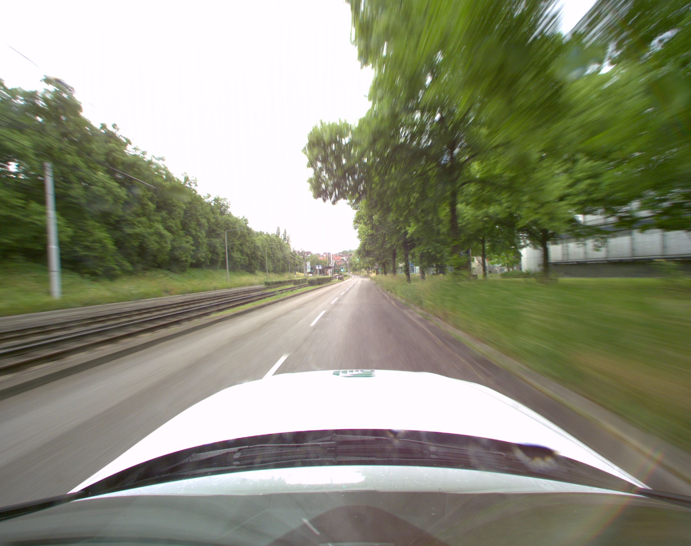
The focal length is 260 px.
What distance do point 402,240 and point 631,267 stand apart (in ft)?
87.9

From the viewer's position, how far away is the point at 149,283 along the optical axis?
30575 mm

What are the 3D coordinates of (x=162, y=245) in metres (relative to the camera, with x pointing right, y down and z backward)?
(-23.06, -3.15, -31.78)

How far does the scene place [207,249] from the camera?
51.7 metres

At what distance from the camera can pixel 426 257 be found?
656 inches

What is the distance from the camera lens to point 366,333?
274 inches

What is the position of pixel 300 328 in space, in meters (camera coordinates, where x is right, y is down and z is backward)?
(-1.48, 1.66, -7.63)

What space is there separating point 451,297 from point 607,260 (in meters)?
33.3

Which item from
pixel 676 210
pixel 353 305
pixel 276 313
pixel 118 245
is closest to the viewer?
pixel 276 313

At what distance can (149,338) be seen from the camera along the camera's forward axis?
651 centimetres

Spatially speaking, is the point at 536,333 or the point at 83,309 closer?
the point at 536,333

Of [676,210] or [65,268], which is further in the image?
[65,268]

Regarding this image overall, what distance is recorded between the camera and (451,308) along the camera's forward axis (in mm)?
6537

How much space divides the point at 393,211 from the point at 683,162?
27.4ft

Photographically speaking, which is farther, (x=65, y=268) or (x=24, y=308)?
(x=65, y=268)

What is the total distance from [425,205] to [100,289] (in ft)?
96.2

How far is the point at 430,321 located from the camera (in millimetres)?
7506

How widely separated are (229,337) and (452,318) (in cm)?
568

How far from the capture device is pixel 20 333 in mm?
9069

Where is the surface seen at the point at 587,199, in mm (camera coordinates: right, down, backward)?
(11794, -3539, -12849)

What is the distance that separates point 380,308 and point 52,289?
80.1 feet

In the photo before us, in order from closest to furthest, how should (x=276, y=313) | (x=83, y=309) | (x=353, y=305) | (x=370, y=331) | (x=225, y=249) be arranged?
(x=370, y=331), (x=276, y=313), (x=353, y=305), (x=83, y=309), (x=225, y=249)

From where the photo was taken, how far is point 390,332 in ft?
22.6
